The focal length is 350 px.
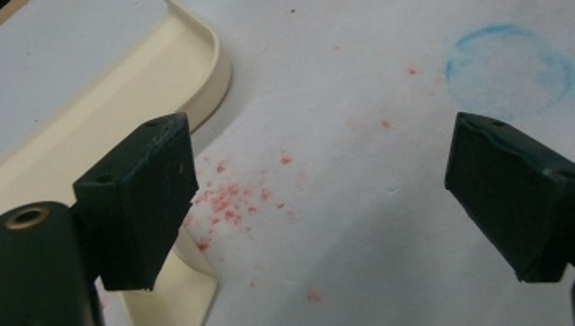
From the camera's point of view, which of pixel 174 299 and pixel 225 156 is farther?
pixel 225 156

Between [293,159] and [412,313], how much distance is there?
76 millimetres

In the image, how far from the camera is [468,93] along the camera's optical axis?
0.461 ft

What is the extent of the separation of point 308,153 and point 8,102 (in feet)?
0.79

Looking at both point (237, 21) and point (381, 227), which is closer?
point (381, 227)

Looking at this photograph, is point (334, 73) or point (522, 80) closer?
point (522, 80)

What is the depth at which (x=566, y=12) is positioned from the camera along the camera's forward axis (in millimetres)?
141

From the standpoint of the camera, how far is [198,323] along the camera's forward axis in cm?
13.4

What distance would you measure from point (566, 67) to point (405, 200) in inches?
3.24

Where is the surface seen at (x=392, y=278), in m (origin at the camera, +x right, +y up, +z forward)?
(0.036, -0.040, 0.120)

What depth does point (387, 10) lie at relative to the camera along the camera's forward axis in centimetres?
17.6

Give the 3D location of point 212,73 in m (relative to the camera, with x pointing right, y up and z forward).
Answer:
(-0.036, 0.043, 0.172)

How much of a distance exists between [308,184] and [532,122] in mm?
88

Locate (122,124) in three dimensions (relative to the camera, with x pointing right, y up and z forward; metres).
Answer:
(-0.095, 0.022, 0.205)

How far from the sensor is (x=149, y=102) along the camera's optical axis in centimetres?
20.5

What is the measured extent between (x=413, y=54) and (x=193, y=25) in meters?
0.13

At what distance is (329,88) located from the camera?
0.17 m

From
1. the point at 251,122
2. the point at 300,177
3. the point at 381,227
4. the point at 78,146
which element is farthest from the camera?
the point at 78,146

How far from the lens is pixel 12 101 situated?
0.862 feet

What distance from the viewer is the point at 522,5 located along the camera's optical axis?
5.90 inches

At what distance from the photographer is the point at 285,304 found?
5.09 inches

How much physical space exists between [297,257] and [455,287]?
0.06m

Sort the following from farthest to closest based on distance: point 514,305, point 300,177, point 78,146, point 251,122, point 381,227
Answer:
point 78,146, point 251,122, point 300,177, point 381,227, point 514,305
